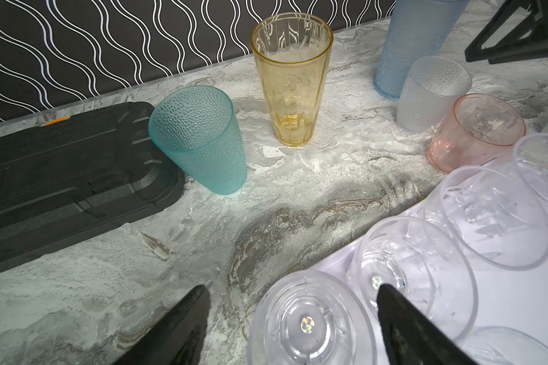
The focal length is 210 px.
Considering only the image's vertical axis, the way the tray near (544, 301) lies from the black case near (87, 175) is down.
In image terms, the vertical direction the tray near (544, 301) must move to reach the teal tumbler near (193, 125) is up.
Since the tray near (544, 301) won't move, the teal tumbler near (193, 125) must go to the right in the image to meet it.
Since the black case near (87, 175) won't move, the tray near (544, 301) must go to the left in the image to meet it.
